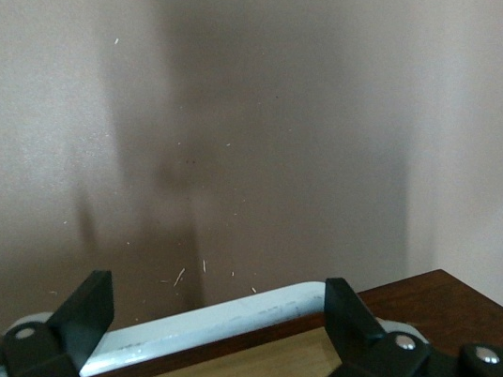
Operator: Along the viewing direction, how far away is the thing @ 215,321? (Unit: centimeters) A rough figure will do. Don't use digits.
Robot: thirteen centimetres
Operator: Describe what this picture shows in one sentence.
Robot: A gripper with black fingers is at a long white bar, with brown wooden surfaces behind it and a scuffed, shiny grey-brown surface filling most of the view.
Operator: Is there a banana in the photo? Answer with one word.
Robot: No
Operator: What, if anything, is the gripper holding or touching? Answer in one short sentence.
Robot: The gripper's black fingers appear to be holding a long white bar.
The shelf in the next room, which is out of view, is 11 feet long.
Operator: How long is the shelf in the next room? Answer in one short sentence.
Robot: The shelf in the next room is 11 feet long.
